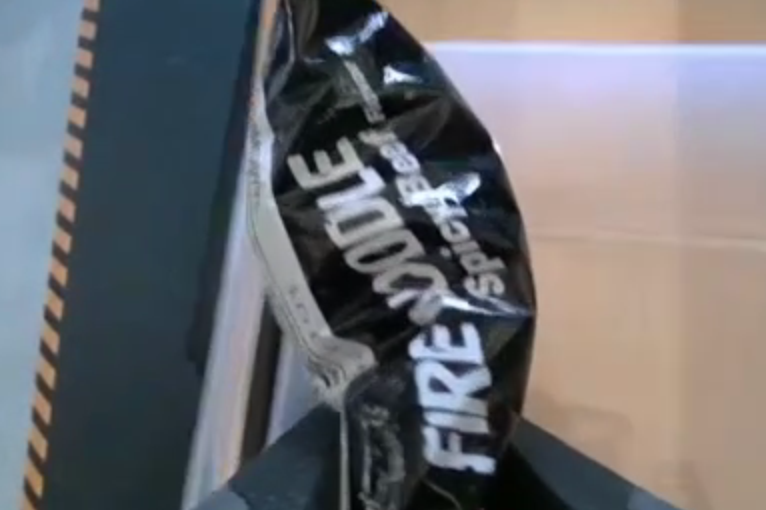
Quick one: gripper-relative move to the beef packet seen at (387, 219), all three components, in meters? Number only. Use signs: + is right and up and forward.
0.00, 0.04, -0.01

